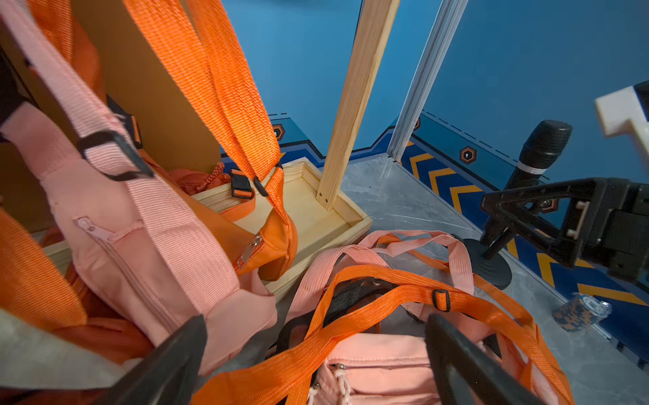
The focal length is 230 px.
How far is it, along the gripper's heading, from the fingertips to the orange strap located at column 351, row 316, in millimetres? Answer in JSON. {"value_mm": 148}
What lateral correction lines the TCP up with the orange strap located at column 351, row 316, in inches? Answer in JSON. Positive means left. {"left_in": -1.8}
